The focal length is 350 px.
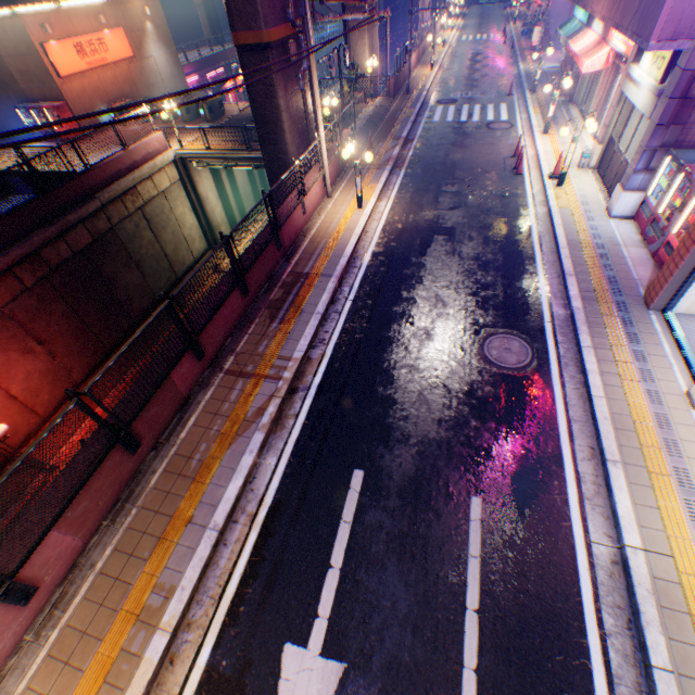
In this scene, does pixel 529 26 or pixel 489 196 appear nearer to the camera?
pixel 489 196

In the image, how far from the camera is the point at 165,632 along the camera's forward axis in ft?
16.4

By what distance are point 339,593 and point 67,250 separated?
17.2 metres

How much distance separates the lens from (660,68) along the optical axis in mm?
9516

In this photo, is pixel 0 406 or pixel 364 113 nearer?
pixel 0 406

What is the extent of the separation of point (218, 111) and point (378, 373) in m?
24.1

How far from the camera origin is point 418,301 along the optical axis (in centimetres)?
971

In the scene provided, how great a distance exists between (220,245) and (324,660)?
7.72 metres

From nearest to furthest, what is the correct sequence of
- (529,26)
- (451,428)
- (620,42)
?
(451,428), (620,42), (529,26)

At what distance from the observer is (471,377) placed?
7809 mm

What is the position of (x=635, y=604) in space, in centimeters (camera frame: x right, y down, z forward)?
(397, 353, 478)

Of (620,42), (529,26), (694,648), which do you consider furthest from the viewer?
(529,26)

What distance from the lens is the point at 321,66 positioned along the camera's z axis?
5809 cm

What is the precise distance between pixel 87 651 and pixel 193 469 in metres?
2.73

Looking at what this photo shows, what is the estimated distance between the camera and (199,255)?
22.9 meters

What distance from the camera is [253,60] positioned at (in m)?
12.2

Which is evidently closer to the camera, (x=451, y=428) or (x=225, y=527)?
(x=225, y=527)

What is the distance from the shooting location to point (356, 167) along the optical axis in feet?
39.9

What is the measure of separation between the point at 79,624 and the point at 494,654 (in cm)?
598

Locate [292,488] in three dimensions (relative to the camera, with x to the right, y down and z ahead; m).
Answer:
(-1.02, 2.62, 6.47)

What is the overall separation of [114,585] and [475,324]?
29.2 ft

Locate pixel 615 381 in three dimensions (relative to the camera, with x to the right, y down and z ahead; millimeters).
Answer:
(5516, 705, 7160)

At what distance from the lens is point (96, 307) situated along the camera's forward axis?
1653 cm
